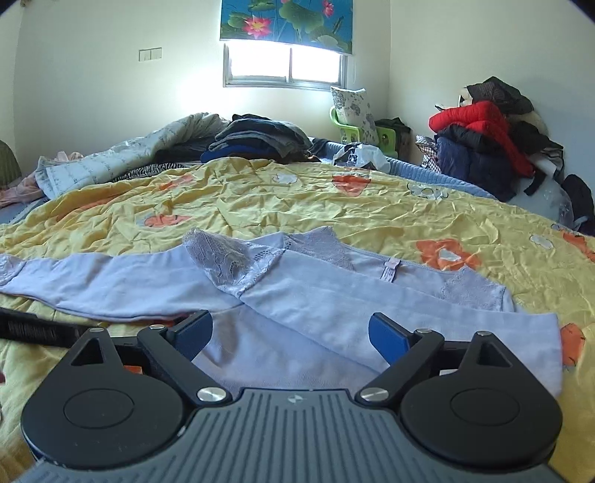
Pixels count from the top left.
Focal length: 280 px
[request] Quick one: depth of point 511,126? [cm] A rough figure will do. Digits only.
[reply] 109
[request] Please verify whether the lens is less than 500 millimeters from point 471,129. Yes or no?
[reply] No.
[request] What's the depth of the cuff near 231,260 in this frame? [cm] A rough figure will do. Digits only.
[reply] 29
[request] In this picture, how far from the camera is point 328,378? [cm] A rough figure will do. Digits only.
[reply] 18
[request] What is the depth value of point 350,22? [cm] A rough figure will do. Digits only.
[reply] 194
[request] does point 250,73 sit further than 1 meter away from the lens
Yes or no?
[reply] Yes.
